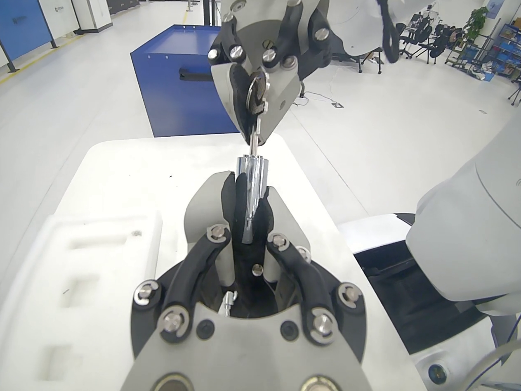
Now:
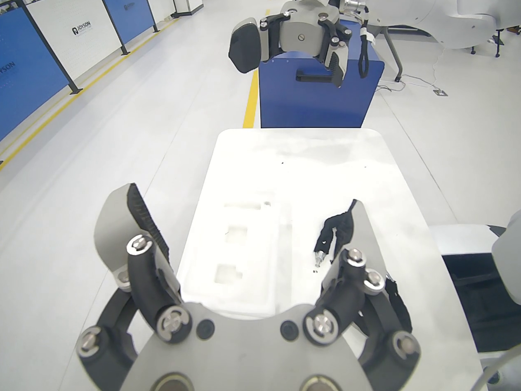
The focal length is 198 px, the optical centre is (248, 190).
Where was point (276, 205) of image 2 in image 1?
[148, 234]
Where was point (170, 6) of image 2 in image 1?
[72, 22]
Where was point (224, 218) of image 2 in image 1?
[67, 266]
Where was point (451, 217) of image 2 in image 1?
[362, 211]
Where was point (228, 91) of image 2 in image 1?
[137, 108]
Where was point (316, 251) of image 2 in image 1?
hidden
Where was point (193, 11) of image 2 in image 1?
[100, 29]
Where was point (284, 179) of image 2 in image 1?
[170, 197]
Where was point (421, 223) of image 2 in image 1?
[329, 225]
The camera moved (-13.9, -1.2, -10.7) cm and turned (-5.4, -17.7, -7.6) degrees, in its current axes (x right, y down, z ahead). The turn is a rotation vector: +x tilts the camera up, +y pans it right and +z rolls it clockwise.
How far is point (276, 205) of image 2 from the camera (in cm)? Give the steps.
In image 1: (148, 234)
Lens distortion: small
Without the rotation = (148, 234) rotated by (5.4, 17.7, 7.6) degrees = (214, 203)
Disparity in x = 214 - 276 = -62 px
Pixels from centre = 214 - 248 = -34 px
Depth = (focal length × move right - pixels from centre × move ahead) / disparity = (198 × (-13.9) - (-34) × (-10.7)) / (-62) = (-2752.2 - 363.8) / (-62) = -3116 / (-62) = 50.3 cm
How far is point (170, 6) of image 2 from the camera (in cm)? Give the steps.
In image 1: (72, 22)
Lens distortion: too large to triangulate
Depth by eye ≈ 454.6 cm
